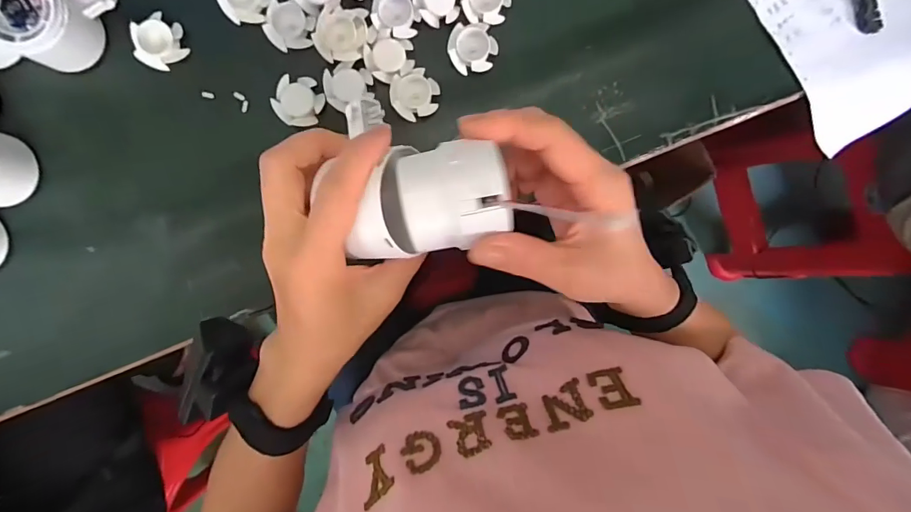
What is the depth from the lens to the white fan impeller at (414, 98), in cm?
36.5
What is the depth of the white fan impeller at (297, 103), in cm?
36.8
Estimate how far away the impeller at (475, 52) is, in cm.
36.7
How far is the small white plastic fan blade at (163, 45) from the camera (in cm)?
35.5
